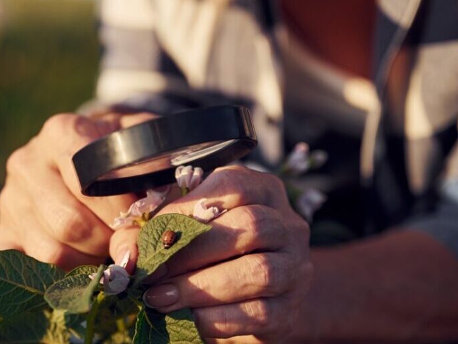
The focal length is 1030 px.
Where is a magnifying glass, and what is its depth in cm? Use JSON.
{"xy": [163, 150], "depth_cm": 46.8}
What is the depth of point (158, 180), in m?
0.52
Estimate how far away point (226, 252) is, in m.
0.48
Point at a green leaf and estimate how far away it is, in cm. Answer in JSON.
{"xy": [13, 281], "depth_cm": 47.3}
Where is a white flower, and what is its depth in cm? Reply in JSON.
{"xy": [141, 209], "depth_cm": 49.9}
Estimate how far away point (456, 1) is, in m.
0.73
